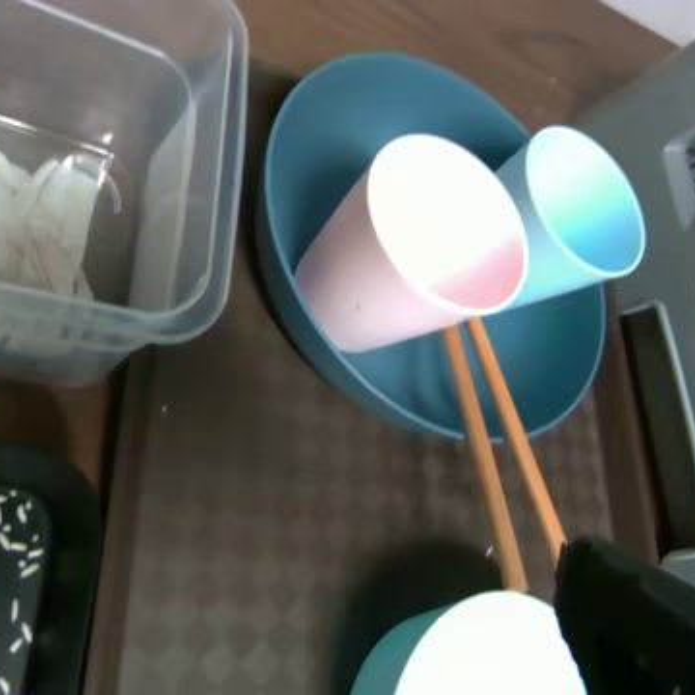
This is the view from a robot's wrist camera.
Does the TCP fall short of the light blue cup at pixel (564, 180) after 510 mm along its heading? no
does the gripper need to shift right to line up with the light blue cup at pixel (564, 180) yes
